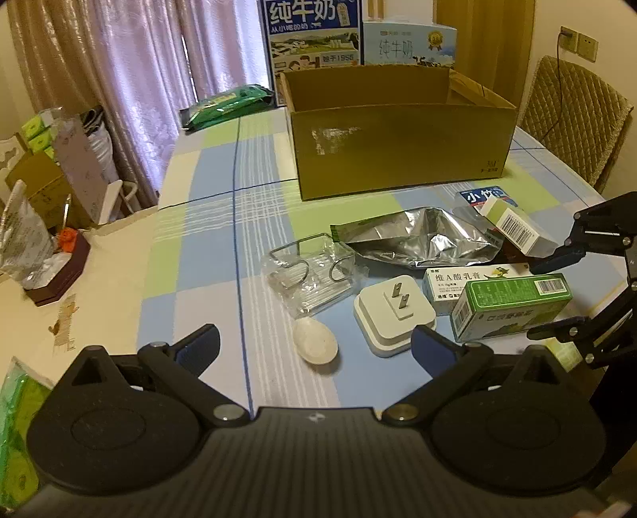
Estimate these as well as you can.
Need depth of the point at (236, 325) from the camera. Give it in millimetres. Just the number. Answer: 281
Give me the direct distance from the point at (414, 264) to the point at (236, 325). Give it in millimetres. Just the number. Answer: 188
What's the distance between the point at (505, 216) and the point at (395, 111)? Give it in millimetres. Just the number. Answer: 176
What depth does the camera see the point at (395, 111) at? Give it in millimetres. Just the number. Answer: 320
